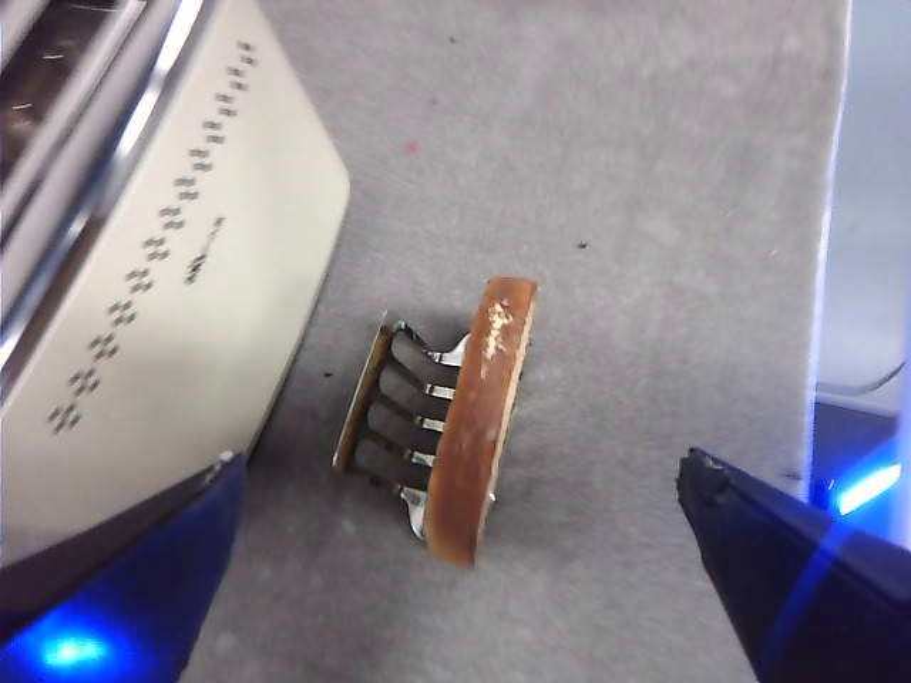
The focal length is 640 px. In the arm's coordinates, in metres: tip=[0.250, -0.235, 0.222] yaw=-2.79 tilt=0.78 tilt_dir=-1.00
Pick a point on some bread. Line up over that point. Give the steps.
Bread: at (483, 413)
Going straight down, the gripper lands at: (558, 556)
Gap right in the image ≈ -0.009 m
Gap up in the image ≈ 0.033 m
Image right, in the arm's axes = (cos(yaw), sin(yaw)) = (cos(-2.79), sin(-2.79)) = (-0.939, -0.344)
Image up, in the arm's axes = (-sin(yaw), cos(yaw)) = (0.344, -0.939)
Move = gap right · image right + gap up · image up = -0.009 · (-0.939, -0.344) + 0.033 · (0.344, -0.939) = (0.020, -0.028) m
Target = tip + move = (0.250, -0.235) + (0.020, -0.028) = (0.270, -0.263) m
Length of the move = √(0.020² + (-0.028)²) = 0.034 m
Lined up before moving (within 0.02 m)? 0.034 ≥ 0.02, so no
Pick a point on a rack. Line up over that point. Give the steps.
Rack: at (386, 416)
Going straight down, the gripper lands at: (558, 556)
Gap right in the image ≈ -0.090 m
Gap up in the image ≈ 0.076 m
Image right, in the arm's axes = (cos(yaw), sin(yaw)) = (cos(-2.79), sin(-2.79)) = (-0.939, -0.344)
Image up, in the arm's axes = (-sin(yaw), cos(yaw)) = (0.344, -0.939)
Move = gap right · image right + gap up · image up = -0.090 · (-0.939, -0.344) + 0.076 · (0.344, -0.939) = (0.111, -0.040) m
Target = tip + move = (0.250, -0.235) + (0.111, -0.040) = (0.361, -0.275) m
Length of the move = √(0.111² + (-0.040)²) = 0.118 m
Lined up before moving (within 0.02 m)? 0.118 ≥ 0.02, so no
